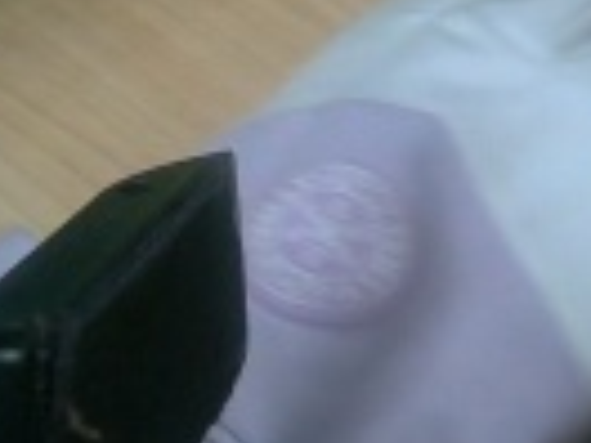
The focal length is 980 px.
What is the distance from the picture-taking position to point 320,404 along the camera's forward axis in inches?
6.77

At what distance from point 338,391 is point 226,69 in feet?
0.490

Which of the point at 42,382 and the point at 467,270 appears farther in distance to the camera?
the point at 467,270

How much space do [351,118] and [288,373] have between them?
0.052 m

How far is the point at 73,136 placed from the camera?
0.949 feet

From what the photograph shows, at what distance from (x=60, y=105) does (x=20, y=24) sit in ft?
0.130

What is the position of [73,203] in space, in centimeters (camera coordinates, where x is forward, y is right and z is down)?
(27.5, -5.6, -0.5)

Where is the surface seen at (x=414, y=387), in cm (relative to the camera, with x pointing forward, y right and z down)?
(17.4, 2.1, 2.9)

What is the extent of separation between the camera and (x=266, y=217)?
0.184 m

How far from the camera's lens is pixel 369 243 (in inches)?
7.07

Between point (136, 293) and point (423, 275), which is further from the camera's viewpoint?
point (423, 275)

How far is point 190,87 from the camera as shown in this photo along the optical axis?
0.973ft

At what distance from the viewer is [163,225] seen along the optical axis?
3.25 inches

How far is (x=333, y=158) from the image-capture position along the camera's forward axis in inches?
7.42

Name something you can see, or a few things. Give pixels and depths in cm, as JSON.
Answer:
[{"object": "top glove", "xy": [472, 190], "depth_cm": 18.6}]

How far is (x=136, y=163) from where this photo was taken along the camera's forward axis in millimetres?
280

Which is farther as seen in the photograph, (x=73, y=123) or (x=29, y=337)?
(x=73, y=123)
